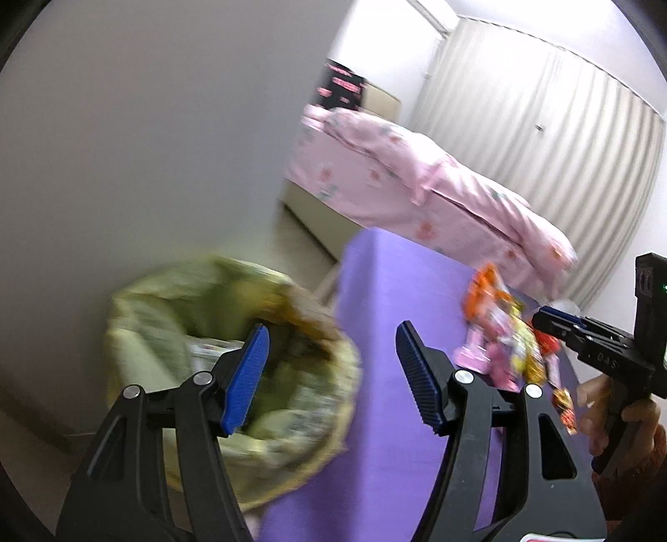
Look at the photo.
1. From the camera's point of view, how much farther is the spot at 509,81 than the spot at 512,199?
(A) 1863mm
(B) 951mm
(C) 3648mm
B
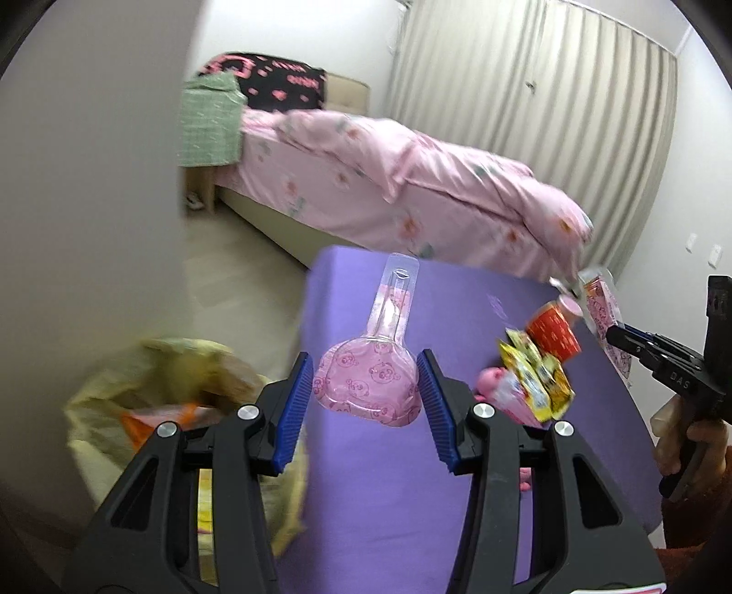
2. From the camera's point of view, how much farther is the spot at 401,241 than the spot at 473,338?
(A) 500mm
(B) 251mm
A
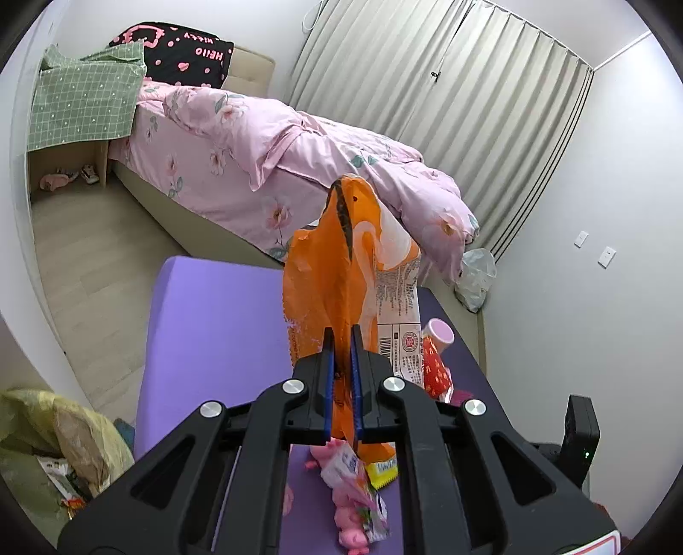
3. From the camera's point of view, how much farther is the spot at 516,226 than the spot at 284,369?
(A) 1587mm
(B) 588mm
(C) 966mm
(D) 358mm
A
